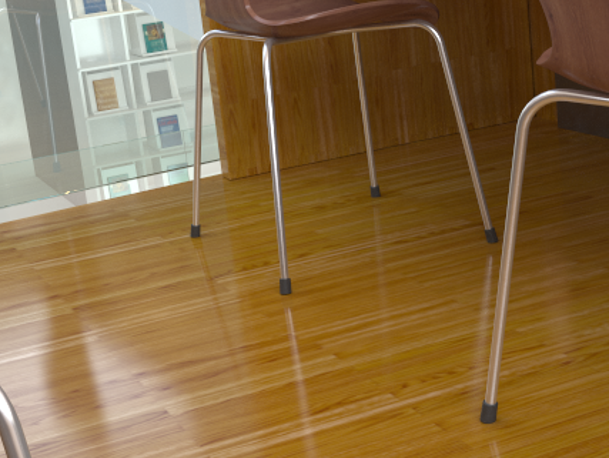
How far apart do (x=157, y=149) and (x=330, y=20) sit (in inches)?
33.2

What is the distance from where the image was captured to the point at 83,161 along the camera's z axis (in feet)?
8.34

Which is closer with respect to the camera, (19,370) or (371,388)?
(371,388)

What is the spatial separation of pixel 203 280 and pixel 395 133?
915mm

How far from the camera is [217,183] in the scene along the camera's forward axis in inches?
104

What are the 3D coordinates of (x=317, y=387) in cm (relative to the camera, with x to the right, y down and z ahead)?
(2, 19, 152)

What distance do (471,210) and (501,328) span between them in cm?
89

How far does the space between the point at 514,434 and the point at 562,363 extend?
20 centimetres

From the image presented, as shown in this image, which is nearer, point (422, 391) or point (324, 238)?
point (422, 391)

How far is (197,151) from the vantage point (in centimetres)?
218

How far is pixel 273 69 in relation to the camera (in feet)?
8.63

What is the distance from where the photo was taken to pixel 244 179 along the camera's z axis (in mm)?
2643

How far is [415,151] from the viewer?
2710 millimetres

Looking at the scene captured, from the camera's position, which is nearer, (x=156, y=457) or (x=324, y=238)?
(x=156, y=457)

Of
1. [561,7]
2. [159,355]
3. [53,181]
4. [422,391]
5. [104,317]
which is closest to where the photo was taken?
[561,7]

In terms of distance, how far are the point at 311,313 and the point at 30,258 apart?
0.67 meters

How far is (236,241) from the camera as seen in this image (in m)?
2.18

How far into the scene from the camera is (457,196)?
2314 mm

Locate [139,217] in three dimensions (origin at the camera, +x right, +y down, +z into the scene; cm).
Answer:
(-32, -2, 243)

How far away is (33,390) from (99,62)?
105 cm

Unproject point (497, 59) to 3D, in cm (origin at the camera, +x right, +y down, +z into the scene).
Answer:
(43, -38, 285)

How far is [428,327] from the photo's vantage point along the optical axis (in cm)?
168

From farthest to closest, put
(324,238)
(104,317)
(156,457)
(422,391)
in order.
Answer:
(324,238)
(104,317)
(422,391)
(156,457)
